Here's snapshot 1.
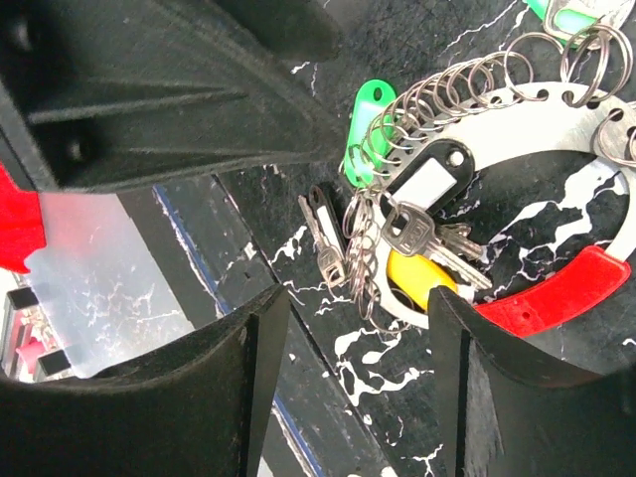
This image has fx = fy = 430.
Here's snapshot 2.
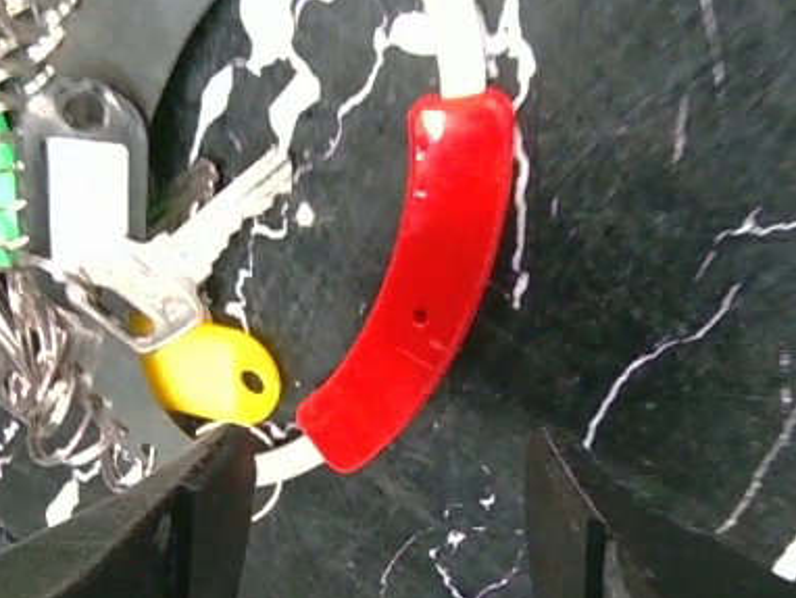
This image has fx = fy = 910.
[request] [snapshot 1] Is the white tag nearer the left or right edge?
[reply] right
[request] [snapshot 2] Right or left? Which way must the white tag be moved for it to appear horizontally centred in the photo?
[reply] right
